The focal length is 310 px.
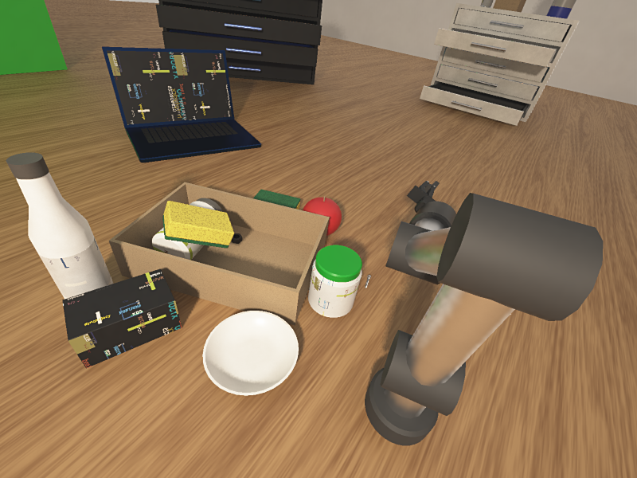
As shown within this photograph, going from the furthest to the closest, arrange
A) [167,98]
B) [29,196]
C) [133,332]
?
[167,98], [133,332], [29,196]

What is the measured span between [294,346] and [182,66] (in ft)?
3.133

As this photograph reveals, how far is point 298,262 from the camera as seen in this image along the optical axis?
23.20 inches

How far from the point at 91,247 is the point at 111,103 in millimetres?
984

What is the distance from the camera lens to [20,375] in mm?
380

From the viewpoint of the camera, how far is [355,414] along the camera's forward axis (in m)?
0.391

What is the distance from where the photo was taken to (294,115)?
1264 mm

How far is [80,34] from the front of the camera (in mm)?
2001

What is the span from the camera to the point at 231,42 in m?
1.407

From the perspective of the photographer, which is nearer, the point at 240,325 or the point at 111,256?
the point at 240,325

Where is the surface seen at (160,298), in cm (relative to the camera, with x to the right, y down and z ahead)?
(-21.1, 7.9, 41.7)

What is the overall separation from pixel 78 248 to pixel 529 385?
638 millimetres

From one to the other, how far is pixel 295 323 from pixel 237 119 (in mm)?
907

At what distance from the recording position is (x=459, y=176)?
989 millimetres

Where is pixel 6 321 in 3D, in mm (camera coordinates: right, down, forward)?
(-430, 114, 432)

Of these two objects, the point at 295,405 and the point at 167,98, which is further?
the point at 167,98

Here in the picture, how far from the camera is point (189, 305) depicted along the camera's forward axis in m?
0.488
